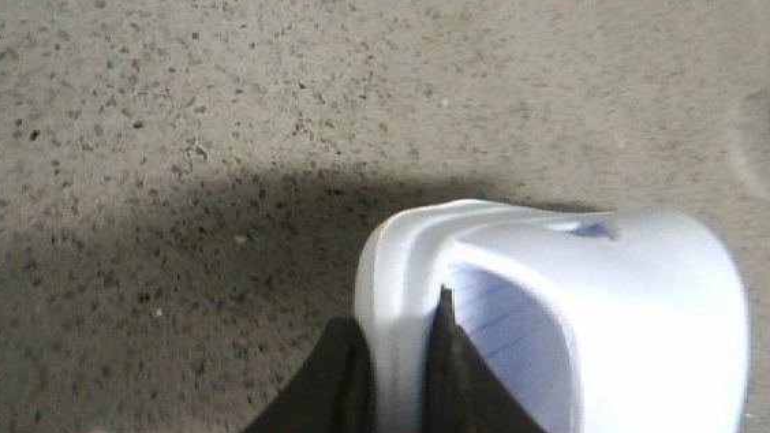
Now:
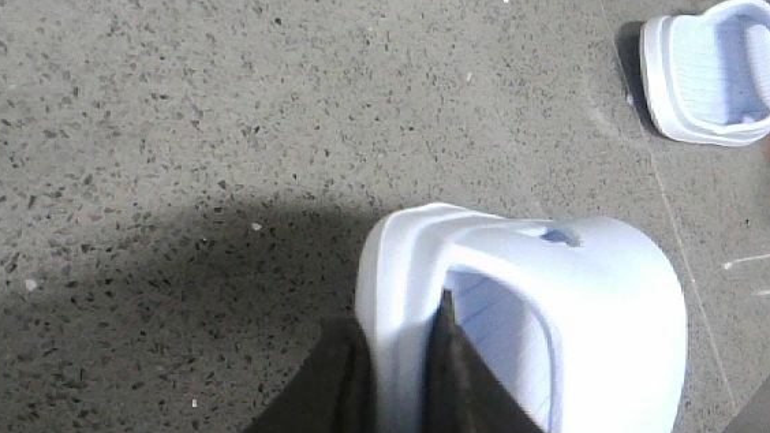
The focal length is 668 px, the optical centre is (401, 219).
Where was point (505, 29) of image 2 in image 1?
[662, 86]
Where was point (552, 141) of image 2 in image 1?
[696, 207]
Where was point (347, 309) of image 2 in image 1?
hidden
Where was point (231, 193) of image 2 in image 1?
hidden
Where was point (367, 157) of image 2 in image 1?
hidden
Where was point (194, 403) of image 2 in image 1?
out of view
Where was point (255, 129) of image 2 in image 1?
hidden
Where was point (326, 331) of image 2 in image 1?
on the gripper
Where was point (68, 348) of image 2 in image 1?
out of view
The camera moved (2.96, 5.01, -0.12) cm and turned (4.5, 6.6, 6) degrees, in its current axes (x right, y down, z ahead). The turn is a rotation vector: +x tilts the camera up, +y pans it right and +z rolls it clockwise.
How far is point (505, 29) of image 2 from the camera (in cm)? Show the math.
Match in image 1: (662, 86)
Lens distortion: small
With the camera's turn undone = (662, 86) rotated by (-4.5, -6.6, -6) degrees = (562, 122)
Disparity in y = 122 - 29 = 93 px
Pixels from centre = 122 - 219 = -97 px
Depth = (focal length * move down - pixels from centre * move ahead) / disparity = (668 * 5.01 - (-97) * (-0.12)) / 93 = (3346.68 - 11.64) / 93 = 3335.04 / 93 = 35.9 cm
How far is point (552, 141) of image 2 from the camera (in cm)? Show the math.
Match in image 1: (696, 207)
Lens distortion: small
With the camera's turn undone = (696, 207) rotated by (-4.5, -6.6, -6) degrees = (608, 233)
Disparity in y = 233 - 141 = 92 px
Pixels from centre = 233 - 219 = 14 px
Depth = (focal length * move down - pixels from centre * move ahead) / disparity = (668 * 5.01 - 14 * (-0.12)) / 92 = (3346.68 - (-1.68)) / 92 = 3348.36 / 92 = 36.4 cm
